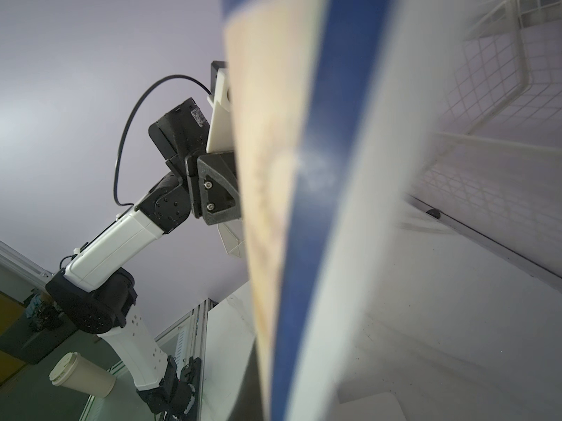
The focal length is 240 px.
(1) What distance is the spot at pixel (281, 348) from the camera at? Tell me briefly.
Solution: Maybe 3.2in.
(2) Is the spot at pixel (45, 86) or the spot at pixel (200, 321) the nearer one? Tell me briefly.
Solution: The spot at pixel (45, 86), it seems.
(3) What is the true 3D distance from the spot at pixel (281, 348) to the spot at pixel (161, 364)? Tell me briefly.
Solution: roughly 23.8in
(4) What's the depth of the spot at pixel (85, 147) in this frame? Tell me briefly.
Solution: Maybe 23.5in.
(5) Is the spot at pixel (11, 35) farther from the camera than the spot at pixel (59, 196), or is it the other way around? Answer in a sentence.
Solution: The spot at pixel (59, 196) is further away.
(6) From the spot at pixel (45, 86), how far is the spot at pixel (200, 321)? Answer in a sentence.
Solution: It comes to 29.4in.
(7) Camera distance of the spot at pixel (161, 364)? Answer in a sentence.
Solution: It's 21.1in away.
